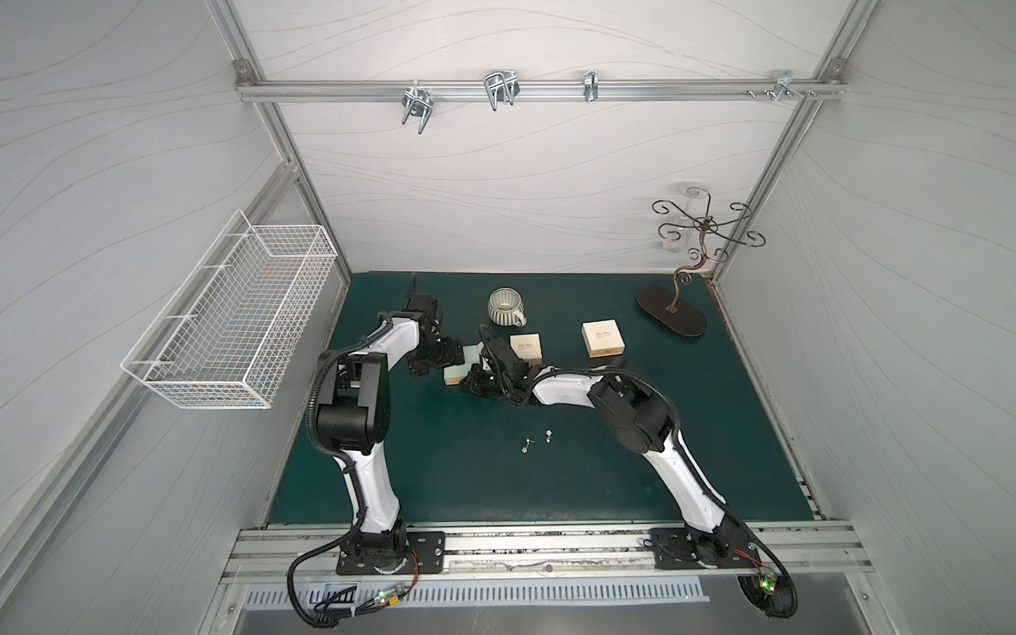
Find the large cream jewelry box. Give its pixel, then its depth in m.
(602, 338), 1.048 m
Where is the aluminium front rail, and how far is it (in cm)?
(478, 552), 76.0 cm
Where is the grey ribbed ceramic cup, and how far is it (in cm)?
(509, 310), 105.5 cm
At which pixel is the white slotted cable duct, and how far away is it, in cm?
(560, 592), 71.4 cm
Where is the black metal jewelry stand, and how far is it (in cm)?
(661, 304), 113.6 cm
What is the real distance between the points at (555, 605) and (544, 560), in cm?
7.0
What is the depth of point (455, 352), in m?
0.920
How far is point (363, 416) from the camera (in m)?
0.522
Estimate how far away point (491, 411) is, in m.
0.934
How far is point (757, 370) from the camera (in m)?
1.087
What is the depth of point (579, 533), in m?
0.784
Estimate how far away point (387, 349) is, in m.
0.596
